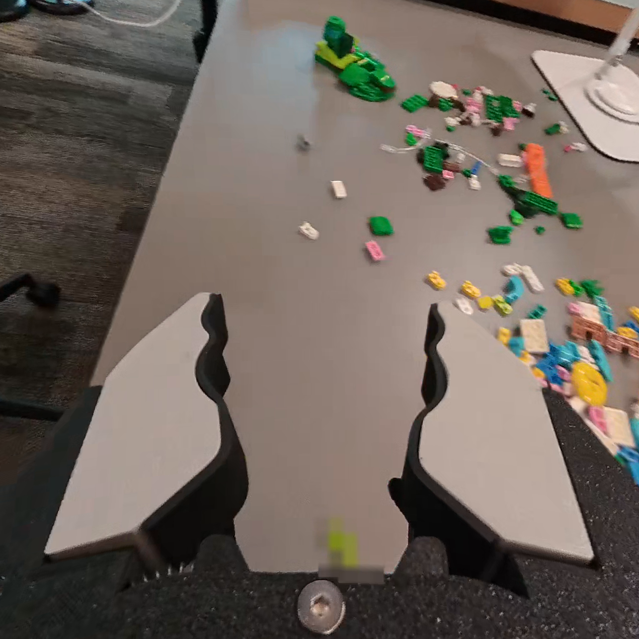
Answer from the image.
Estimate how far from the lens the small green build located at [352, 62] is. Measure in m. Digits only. 0.437
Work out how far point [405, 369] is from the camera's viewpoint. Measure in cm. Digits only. 26.3
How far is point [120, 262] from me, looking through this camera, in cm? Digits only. 110.7
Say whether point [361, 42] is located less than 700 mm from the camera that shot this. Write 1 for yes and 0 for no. 1
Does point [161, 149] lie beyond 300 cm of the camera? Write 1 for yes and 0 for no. 0
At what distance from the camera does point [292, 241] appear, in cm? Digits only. 30.5
